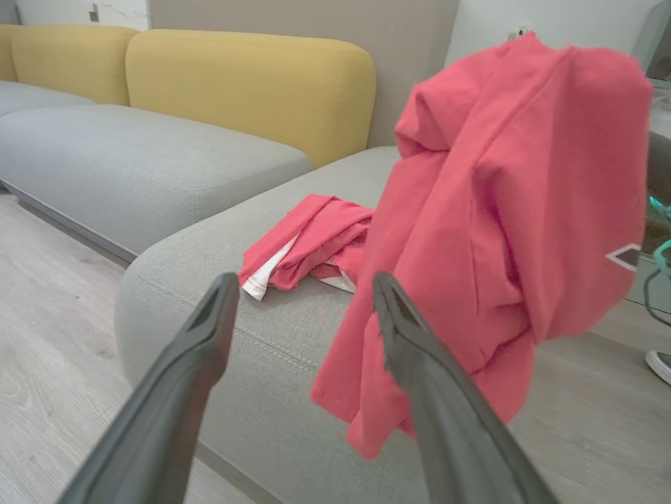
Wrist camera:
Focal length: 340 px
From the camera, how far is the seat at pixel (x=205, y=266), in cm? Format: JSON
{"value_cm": 47.6}
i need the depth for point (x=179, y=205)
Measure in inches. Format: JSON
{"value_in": 30.3}
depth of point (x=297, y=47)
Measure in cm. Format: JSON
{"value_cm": 112.0}
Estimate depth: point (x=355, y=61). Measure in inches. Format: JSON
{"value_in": 43.3}
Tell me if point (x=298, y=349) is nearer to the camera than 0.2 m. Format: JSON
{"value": false}
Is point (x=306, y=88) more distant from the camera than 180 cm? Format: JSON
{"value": false}
